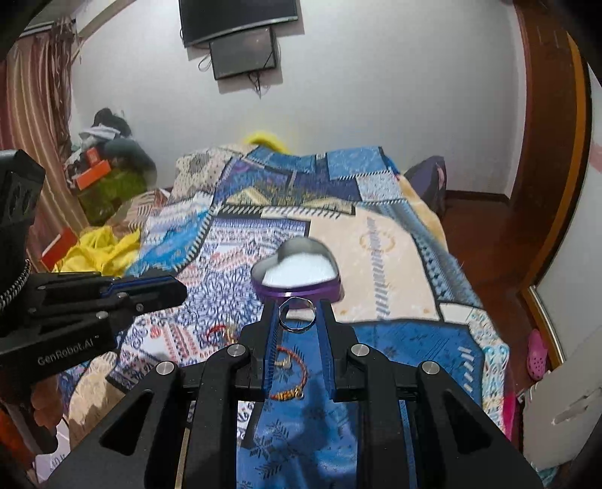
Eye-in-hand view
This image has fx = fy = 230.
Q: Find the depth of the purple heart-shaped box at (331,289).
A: Around 23.7 cm.
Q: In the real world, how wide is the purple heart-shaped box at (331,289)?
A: Around 9.9 cm.
